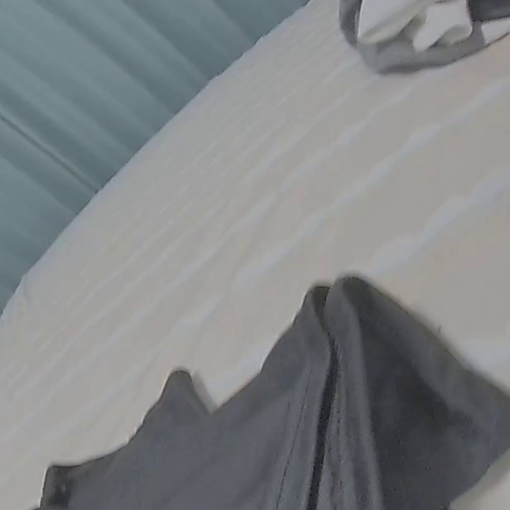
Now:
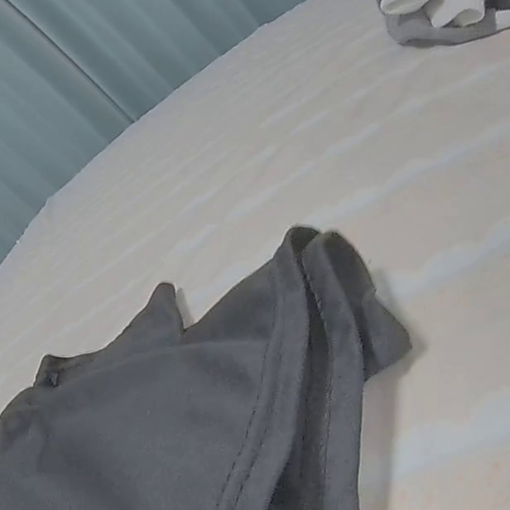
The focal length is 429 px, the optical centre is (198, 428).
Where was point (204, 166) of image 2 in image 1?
[191, 229]
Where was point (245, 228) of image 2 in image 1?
[261, 295]
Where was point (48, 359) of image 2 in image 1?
[54, 469]
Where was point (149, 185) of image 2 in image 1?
[131, 254]
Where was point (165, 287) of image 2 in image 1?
[179, 375]
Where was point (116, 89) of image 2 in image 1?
[77, 161]
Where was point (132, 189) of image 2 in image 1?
[113, 260]
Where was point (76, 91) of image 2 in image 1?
[38, 167]
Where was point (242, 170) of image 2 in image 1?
[238, 229]
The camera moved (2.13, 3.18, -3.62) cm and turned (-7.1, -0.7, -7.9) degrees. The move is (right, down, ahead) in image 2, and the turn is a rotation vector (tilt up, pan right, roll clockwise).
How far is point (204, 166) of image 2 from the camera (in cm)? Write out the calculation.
In image 1: (191, 229)
Lens distortion: too large to triangulate
Depth: about 40.9 cm
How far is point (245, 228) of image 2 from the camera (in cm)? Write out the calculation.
In image 1: (261, 295)
Lens distortion: too large to triangulate
Depth: about 27.2 cm
